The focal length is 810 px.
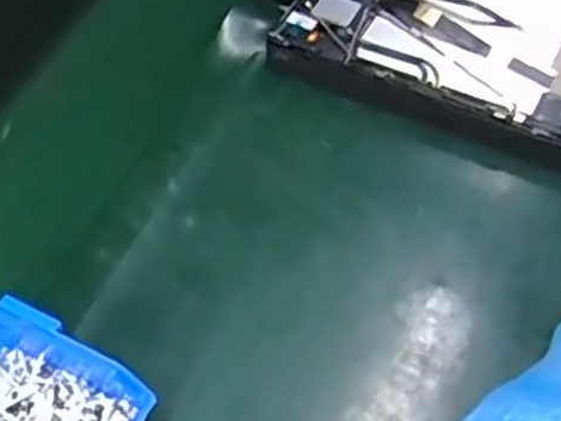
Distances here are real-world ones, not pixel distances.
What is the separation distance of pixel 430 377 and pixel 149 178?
234mm

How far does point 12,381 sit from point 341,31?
323 millimetres

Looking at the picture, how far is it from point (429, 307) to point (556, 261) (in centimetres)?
9.1

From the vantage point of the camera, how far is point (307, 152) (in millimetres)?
568

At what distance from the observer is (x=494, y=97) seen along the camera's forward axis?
1.773ft

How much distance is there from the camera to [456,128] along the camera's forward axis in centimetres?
55.2

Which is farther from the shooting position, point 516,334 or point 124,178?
point 124,178

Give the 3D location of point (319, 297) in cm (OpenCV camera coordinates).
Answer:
(2.4, 5.5, 50.8)

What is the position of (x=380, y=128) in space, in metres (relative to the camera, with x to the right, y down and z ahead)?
(0.071, -0.058, 0.573)

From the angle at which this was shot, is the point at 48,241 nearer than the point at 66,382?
No

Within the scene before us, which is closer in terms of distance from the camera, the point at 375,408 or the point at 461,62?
the point at 375,408

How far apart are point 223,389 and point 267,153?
175 mm

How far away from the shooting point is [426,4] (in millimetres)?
588

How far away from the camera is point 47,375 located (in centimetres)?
46.7

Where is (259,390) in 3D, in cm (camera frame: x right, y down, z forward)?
(-1.2, 10.5, 46.9)

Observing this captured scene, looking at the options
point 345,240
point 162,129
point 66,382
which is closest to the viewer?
point 66,382

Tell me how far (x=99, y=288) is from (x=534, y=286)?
27.9 cm

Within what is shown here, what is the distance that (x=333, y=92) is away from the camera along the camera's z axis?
587 mm

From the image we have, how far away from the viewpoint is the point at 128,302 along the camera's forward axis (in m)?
0.520

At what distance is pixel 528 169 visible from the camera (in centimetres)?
54.3

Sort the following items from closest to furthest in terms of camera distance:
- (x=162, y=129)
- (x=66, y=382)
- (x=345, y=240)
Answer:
1. (x=66, y=382)
2. (x=345, y=240)
3. (x=162, y=129)

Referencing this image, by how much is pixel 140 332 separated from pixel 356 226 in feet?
0.506

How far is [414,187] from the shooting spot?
547mm
